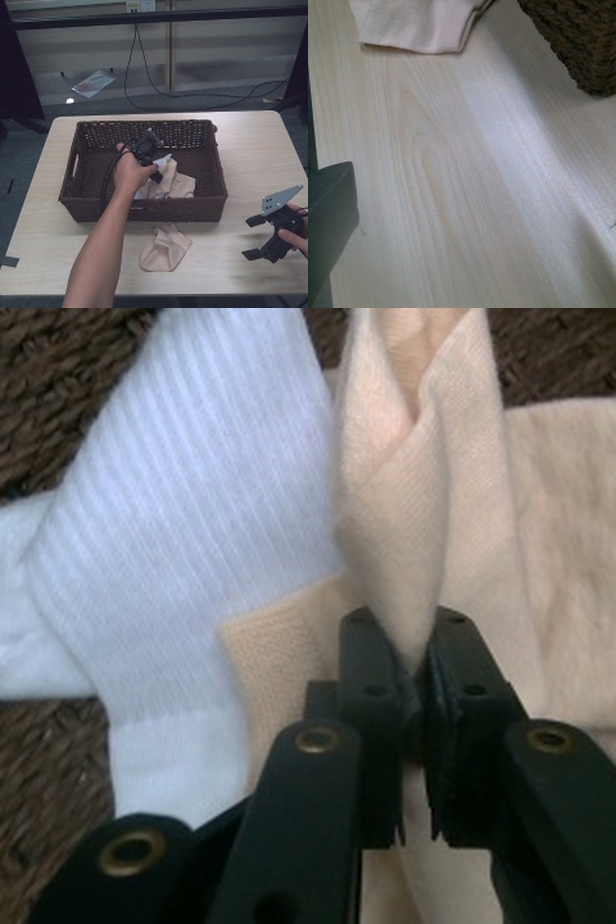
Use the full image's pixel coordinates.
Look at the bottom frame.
Q1. Which is at less depth: the spot at pixel (599, 591) or the white ribbed sock at (124, 540)?
(1) the spot at pixel (599, 591) (2) the white ribbed sock at (124, 540)
A1. (2) the white ribbed sock at (124, 540)

Q2. Let me know the depth of the spot at pixel (232, 794).
(1) 7.2 cm (2) 12.1 cm (3) 2.6 cm (4) 4.4 cm
A2. (2) 12.1 cm

Q3. What's the camera's distance to the beige sock at (599, 565)?
(1) 13.3 cm (2) 7.2 cm (3) 2.2 cm (4) 3.9 cm
A3. (1) 13.3 cm

Q4. What's the camera depth reading for the spot at pixel (530, 778)?
(1) 6.2 cm (2) 3.2 cm (3) 23.1 cm (4) 12.0 cm
A4. (1) 6.2 cm

